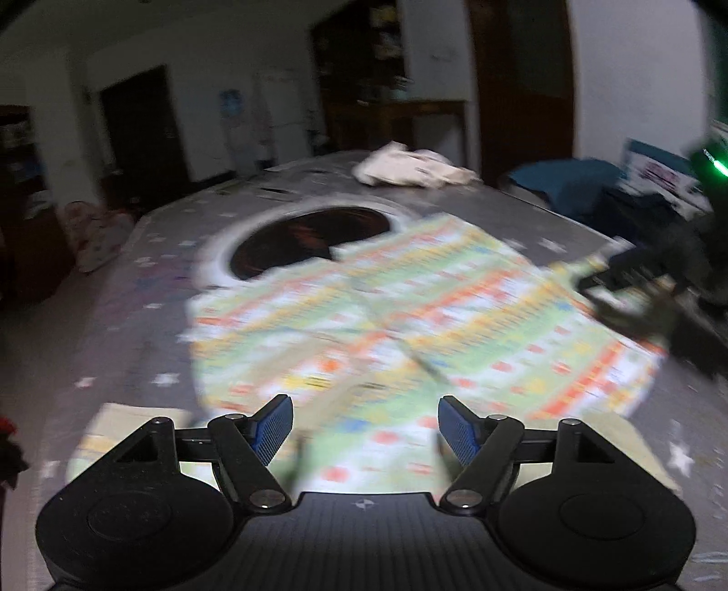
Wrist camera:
In this picture, how far from the camera is point (x=287, y=108)? (Unit: m)
Answer: The depth of point (x=287, y=108) is 3.75 meters.
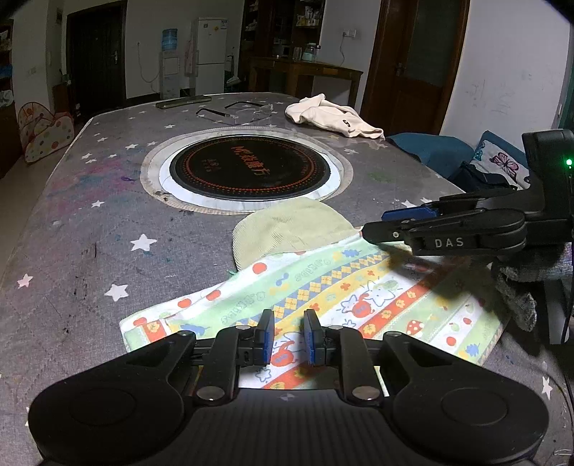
In this picture, how far from the camera is point (x=429, y=159)? (Unit: m)
Answer: The depth of point (x=429, y=159) is 1.07 meters.
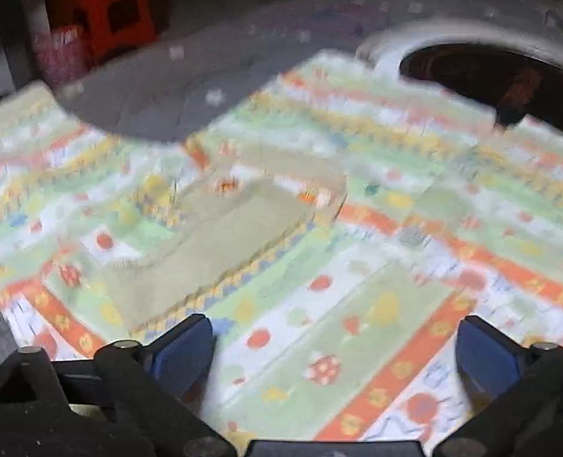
In this picture, how far from the camera is point (x=322, y=9)? (Unit: m)
Answer: The depth of point (x=322, y=9) is 0.51 meters.
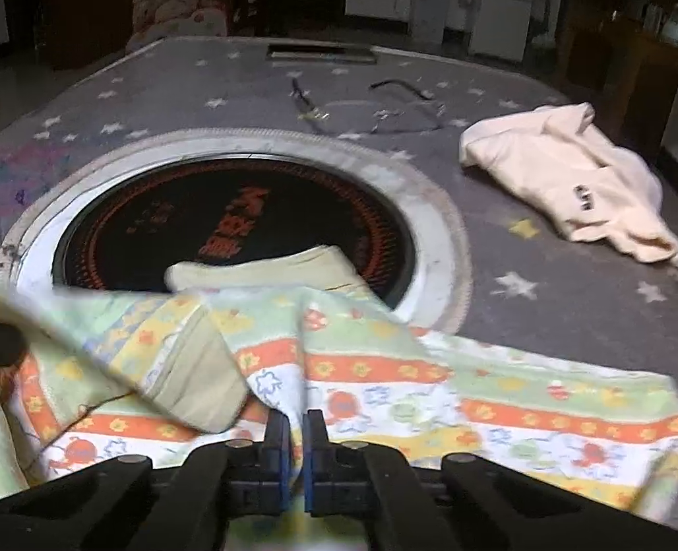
In this picture, how far from the camera is point (x=456, y=186)? (Unit: m)
Answer: The depth of point (x=456, y=186) is 0.39 meters.
